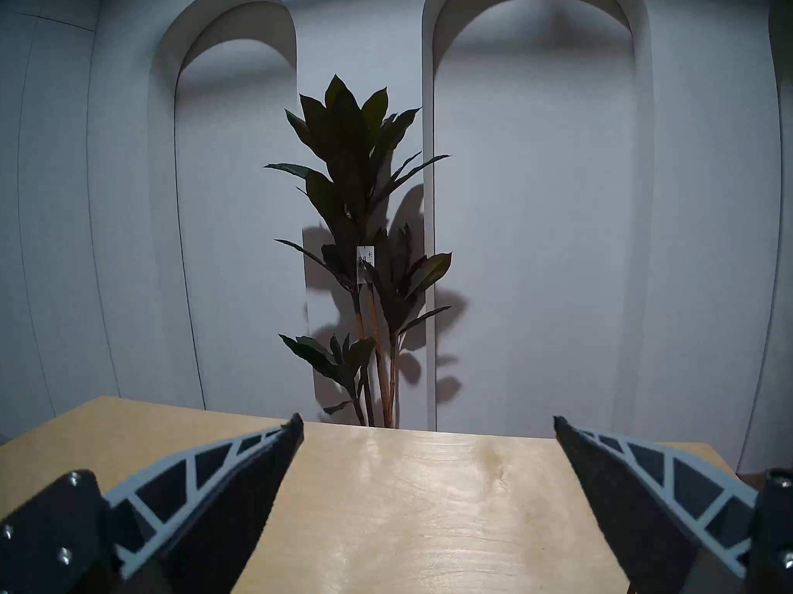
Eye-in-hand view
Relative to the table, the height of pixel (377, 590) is 0 millimeters.
